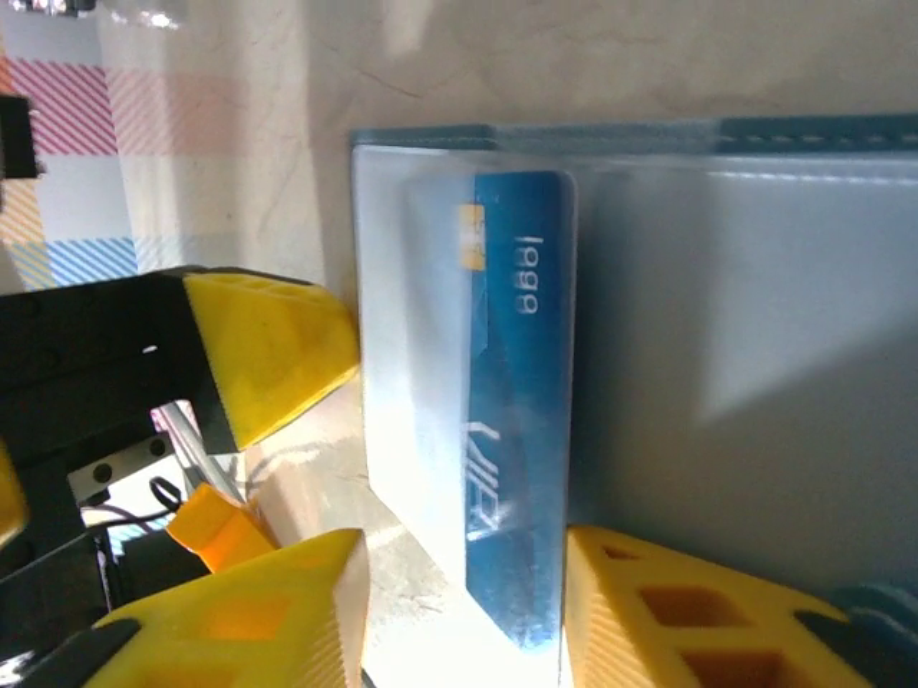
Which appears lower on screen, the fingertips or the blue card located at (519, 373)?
the fingertips
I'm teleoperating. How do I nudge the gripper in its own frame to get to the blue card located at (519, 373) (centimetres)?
0.9 right / 3.1 up / 0.7 forward
